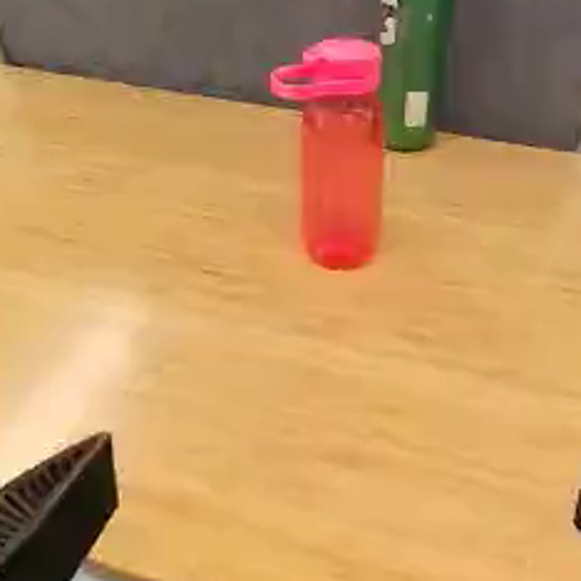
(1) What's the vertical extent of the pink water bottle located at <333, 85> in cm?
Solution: 17.1
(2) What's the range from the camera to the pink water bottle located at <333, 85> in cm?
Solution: 41.3
